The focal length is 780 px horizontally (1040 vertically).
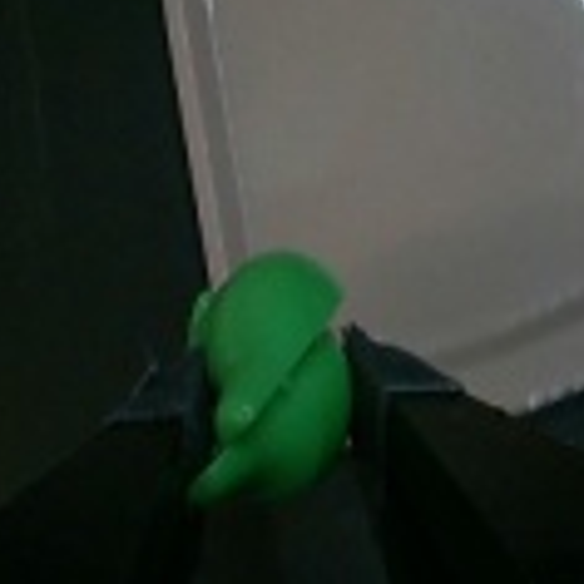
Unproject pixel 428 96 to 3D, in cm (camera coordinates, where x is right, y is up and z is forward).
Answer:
(4.3, 4.7, 25.1)

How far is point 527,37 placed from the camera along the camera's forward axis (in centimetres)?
24.7

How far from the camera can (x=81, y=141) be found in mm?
273

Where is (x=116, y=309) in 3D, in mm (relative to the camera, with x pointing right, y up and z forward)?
(-61, -4, 264)

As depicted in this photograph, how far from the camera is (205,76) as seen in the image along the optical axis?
26.3 centimetres

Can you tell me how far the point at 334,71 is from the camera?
258mm

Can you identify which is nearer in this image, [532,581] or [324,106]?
[532,581]

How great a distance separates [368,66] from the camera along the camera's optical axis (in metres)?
0.26

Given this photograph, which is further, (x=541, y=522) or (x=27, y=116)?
(x=27, y=116)

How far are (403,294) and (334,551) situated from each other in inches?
2.53

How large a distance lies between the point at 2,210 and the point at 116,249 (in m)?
0.05

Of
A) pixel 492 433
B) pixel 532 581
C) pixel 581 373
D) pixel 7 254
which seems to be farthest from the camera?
pixel 7 254

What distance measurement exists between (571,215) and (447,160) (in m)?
0.04

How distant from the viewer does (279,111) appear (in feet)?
0.85

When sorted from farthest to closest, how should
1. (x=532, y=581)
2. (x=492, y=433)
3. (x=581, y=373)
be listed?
1. (x=581, y=373)
2. (x=492, y=433)
3. (x=532, y=581)

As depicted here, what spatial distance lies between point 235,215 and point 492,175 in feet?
0.27

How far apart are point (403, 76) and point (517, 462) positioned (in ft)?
0.56

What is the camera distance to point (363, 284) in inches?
9.88

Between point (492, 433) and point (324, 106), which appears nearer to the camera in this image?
point (492, 433)

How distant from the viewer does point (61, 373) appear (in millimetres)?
264

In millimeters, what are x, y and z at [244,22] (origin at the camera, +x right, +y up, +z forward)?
(-16, 69, 264)

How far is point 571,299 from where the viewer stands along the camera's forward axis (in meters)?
0.24

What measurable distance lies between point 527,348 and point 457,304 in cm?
2.3
